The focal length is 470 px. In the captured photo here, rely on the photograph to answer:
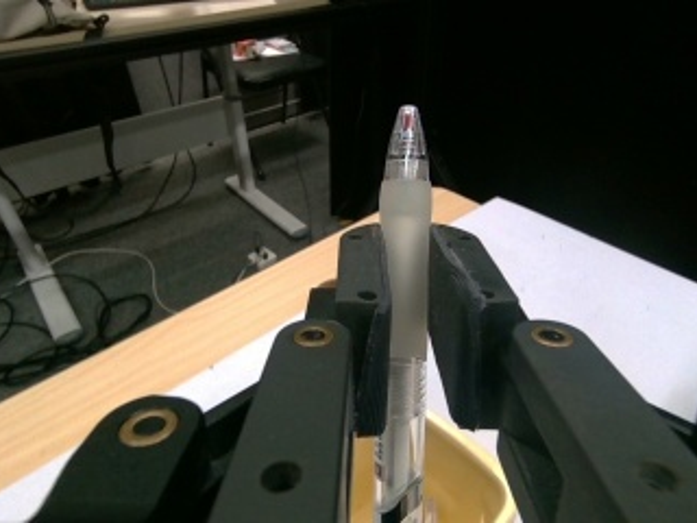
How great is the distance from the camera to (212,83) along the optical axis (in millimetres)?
1883

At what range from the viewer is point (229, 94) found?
5.275 feet

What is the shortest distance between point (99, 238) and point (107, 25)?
86.7 cm

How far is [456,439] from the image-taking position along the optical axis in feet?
0.677

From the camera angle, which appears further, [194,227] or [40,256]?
[194,227]

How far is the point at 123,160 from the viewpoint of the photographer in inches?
59.19

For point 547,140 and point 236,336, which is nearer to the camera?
point 236,336

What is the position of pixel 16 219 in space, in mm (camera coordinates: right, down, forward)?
(-937, -120, 1377)

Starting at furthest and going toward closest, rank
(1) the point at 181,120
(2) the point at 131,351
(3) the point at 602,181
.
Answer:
(1) the point at 181,120
(3) the point at 602,181
(2) the point at 131,351

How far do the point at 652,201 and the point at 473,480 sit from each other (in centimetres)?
86.9

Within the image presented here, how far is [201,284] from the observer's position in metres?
1.434

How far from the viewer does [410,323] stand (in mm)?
105

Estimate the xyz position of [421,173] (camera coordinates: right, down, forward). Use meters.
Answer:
(0.017, -0.020, 0.109)

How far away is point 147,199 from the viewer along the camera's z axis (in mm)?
1820

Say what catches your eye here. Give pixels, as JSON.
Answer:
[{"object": "clear pen", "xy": [404, 273]}]

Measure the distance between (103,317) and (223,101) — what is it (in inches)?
31.13

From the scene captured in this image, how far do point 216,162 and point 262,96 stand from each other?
1.442 ft

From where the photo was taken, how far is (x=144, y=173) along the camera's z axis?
198.5cm
